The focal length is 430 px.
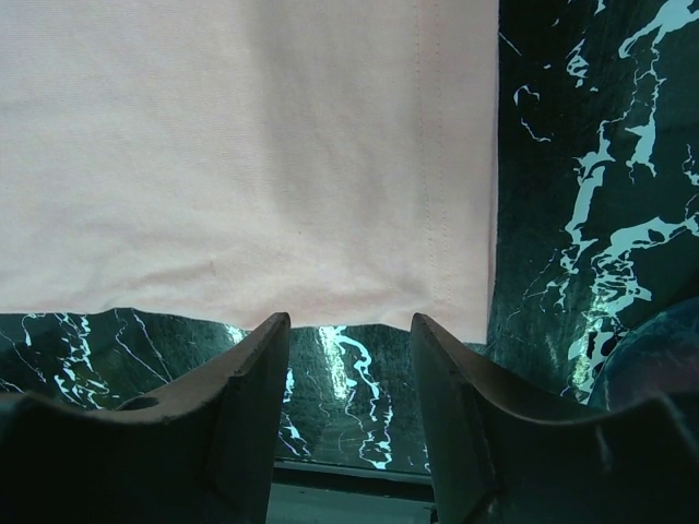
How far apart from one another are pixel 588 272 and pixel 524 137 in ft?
0.230

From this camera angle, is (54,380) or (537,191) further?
(54,380)

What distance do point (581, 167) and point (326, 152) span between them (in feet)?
0.317

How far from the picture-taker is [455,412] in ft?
0.286

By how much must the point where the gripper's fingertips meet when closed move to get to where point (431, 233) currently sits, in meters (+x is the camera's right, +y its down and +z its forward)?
(0.035, -0.034, 0.034)

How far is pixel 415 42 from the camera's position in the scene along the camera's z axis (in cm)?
14.1

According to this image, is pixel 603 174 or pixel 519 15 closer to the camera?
pixel 519 15

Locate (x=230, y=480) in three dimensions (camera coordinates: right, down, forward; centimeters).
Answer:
(-2.3, 4.1, 8.0)

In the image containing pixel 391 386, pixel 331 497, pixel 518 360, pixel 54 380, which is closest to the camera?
pixel 518 360

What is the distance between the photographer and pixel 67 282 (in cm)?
24.7

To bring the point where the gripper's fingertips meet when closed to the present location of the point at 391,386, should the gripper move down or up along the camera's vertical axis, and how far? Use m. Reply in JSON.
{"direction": "down", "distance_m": 0.053}

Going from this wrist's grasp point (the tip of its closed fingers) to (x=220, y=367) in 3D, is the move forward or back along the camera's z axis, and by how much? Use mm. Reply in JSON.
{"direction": "back", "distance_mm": 54}

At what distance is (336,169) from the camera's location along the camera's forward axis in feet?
0.572

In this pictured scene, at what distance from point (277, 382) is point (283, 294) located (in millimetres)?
97

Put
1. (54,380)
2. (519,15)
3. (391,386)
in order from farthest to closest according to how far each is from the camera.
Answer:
(54,380) > (391,386) > (519,15)

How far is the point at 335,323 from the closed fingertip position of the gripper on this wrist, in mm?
77

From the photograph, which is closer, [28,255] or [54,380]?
[28,255]

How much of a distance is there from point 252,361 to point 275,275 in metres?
0.118

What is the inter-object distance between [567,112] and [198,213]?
0.158m

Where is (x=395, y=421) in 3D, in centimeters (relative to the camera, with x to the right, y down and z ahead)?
(2.7, 10.1, 27.8)

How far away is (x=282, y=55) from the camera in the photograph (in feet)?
0.493

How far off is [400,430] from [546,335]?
0.403 feet

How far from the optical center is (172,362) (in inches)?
11.05

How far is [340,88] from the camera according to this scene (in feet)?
0.506

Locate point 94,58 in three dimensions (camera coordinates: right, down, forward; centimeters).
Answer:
(-9.8, -7.9, 16.0)

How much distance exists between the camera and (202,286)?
22.8cm

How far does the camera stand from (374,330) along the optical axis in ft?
0.752
